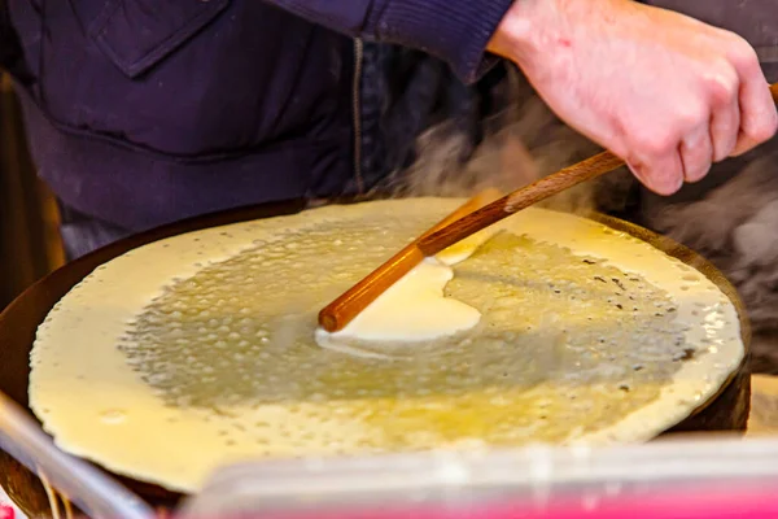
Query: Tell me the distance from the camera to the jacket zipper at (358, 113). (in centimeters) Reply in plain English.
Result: The distance between the lens and the jacket zipper at (358, 113) is 97.7 cm.
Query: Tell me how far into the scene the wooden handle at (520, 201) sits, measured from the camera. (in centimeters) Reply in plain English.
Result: From the look of it, the wooden handle at (520, 201) is 77.9 cm from the camera.
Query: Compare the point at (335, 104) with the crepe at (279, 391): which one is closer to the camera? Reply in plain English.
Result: In the comparison between the point at (335, 104) and the crepe at (279, 391), the closer to the camera is the crepe at (279, 391).
